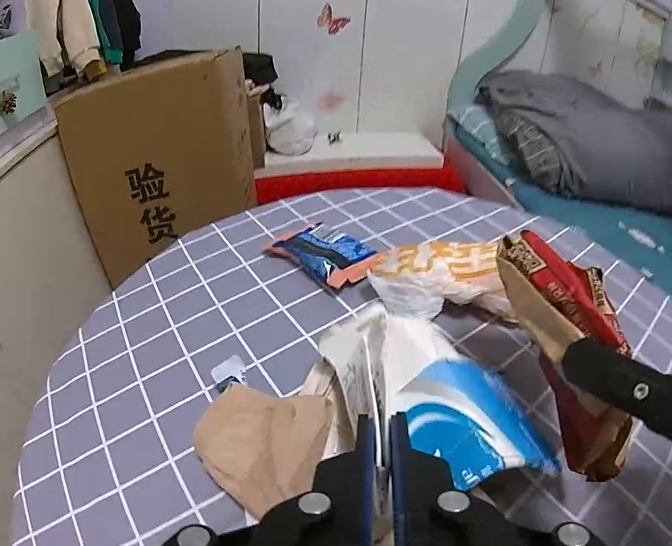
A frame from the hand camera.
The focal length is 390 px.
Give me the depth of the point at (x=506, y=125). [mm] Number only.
1191
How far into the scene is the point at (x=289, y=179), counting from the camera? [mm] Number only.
1277
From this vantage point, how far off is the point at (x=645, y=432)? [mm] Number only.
178
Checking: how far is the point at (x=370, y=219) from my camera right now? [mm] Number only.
376
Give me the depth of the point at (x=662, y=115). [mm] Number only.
1016
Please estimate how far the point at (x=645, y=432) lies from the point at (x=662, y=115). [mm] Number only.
1538
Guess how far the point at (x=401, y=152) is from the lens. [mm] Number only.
1367
